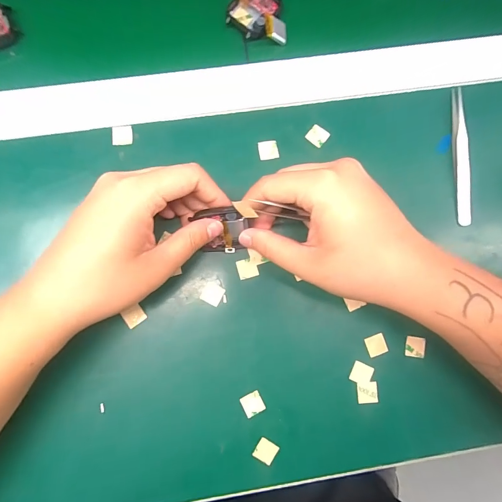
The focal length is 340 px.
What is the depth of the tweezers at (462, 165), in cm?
28.1
